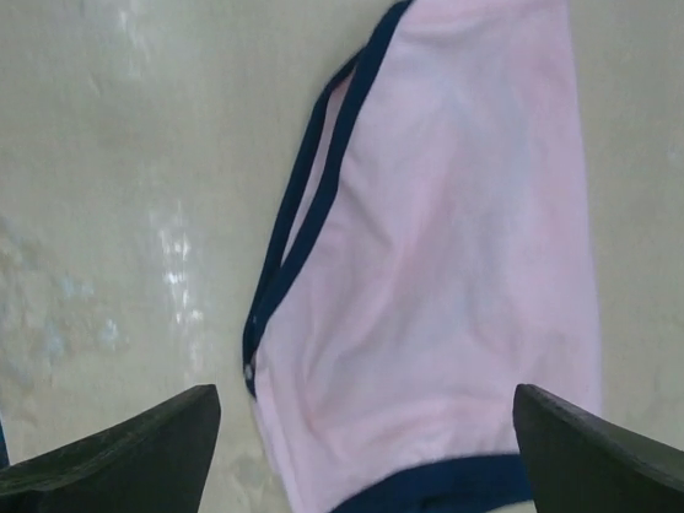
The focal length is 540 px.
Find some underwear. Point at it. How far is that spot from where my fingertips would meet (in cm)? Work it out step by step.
Where the fingertips would meet: at (364, 393), depth ≈ 14.6 cm
Underwear: at (426, 304), depth ≈ 23.0 cm
Ahead = object depth - fingertip depth = 23.0 - 14.6 = 8.4 cm
Right of the fingertips ≈ 2.5 cm
Down from the fingertips ≈ -1.7 cm
Straight-line distance = √(ahead² + right² + down²) = √(8.4² + 2.5² + (-1.7)²) = 8.9 cm
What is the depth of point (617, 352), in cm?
23.9
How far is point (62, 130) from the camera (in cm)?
20.8
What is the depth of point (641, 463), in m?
0.082
